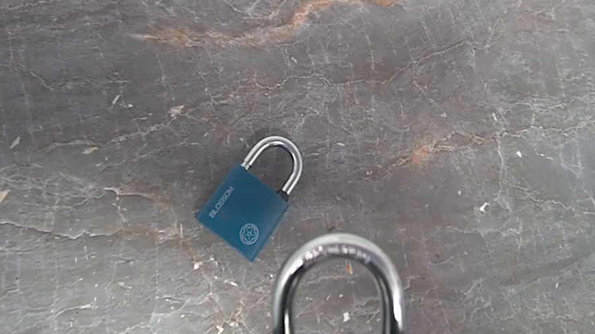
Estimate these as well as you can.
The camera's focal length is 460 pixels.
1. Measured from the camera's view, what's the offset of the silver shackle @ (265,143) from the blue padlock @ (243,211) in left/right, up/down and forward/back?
Right: 1.0cm, up: 3.3cm and forward: 1.6cm
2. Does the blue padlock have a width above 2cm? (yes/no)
Yes
